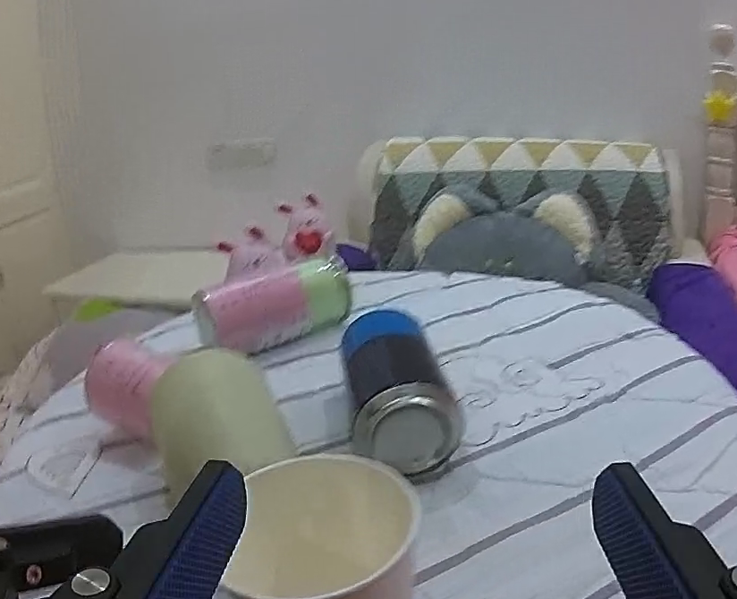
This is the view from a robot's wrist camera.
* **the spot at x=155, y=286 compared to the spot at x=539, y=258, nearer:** spot at x=539, y=258
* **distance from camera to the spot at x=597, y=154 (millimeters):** 1115
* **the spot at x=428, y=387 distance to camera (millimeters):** 295
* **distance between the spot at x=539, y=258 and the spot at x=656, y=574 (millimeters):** 969
